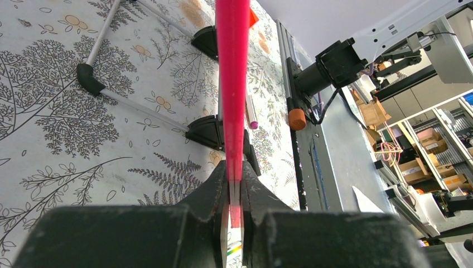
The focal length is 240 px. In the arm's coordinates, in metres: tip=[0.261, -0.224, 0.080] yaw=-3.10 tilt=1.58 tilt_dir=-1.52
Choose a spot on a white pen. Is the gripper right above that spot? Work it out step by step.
White pen: pixel (250, 108)
Spot straight below the gripper: (171, 203)
Error right in the picture ~ 0.091 m
Error up in the picture ~ 0.172 m
Picture right, in the arm's axes = (cos(yaw), sin(yaw)) = (cos(-3.10), sin(-3.10)) = (-0.999, -0.042)
Picture up, in the arm's axes = (-sin(yaw), cos(yaw)) = (0.042, -0.999)
Move = error right * picture right + error up * picture up = 0.091 * (-0.999, -0.042) + 0.172 * (0.042, -0.999) = (-0.084, -0.176) m
New position = tip + move = (0.261, -0.224) + (-0.084, -0.176) = (0.177, -0.400) m
Length of the move = sqrt((-0.084)**2 + (-0.176)**2) = 0.195 m
Lined up (within 0.02 m)? 0.195 >= 0.02, so no
